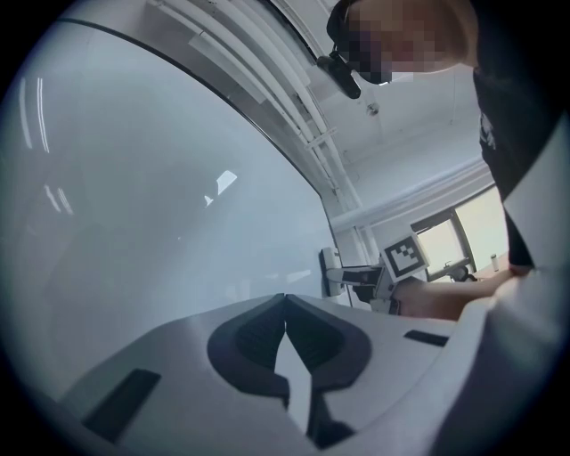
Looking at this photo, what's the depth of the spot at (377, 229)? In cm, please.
186 centimeters

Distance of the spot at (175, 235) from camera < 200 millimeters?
yes

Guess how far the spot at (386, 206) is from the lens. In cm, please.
144 centimeters

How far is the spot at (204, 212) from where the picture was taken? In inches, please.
4 inches

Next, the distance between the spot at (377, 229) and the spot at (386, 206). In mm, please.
543 millimeters

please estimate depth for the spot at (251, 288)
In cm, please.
13 centimeters

